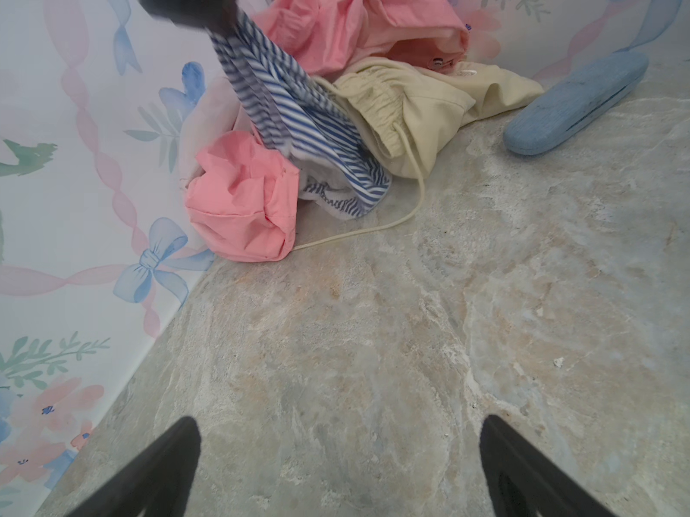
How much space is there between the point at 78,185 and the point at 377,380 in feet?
1.552

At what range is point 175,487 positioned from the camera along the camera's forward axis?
0.258 feet

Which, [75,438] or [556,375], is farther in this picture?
[75,438]

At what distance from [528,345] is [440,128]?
9.96 inches

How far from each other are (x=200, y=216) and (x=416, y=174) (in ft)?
1.016

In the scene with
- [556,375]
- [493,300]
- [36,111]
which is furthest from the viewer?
[36,111]

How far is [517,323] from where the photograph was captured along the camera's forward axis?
267 mm

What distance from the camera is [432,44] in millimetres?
399

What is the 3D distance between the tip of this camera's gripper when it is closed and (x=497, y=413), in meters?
0.202

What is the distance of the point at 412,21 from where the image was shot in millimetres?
362

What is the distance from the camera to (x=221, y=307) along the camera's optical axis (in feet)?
1.486

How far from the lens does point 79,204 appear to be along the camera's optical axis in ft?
1.335

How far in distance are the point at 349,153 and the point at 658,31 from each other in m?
0.428

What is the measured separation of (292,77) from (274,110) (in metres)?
0.039

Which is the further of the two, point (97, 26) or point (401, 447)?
point (97, 26)

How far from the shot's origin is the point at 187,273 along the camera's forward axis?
0.534 meters

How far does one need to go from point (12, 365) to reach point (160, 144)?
0.352 m

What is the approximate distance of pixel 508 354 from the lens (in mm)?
256

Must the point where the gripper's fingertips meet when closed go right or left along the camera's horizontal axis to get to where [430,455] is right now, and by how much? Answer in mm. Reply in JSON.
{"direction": "right", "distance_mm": 74}

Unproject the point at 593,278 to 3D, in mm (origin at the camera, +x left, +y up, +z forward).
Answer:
(-220, -16, 260)

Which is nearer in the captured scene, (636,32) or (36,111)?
(36,111)

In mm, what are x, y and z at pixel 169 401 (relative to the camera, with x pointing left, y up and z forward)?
(243, -186, 394)

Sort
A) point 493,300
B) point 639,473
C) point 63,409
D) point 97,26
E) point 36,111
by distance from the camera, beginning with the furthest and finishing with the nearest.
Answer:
point 63,409
point 97,26
point 36,111
point 493,300
point 639,473

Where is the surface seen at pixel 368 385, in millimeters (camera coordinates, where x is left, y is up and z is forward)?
(-24, -121, 293)

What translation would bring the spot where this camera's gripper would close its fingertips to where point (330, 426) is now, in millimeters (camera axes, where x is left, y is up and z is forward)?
(12, -104, 193)

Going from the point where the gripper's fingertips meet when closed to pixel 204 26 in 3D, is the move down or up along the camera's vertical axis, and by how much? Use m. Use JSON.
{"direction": "up", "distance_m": 0.229}

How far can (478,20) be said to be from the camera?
1.526 feet
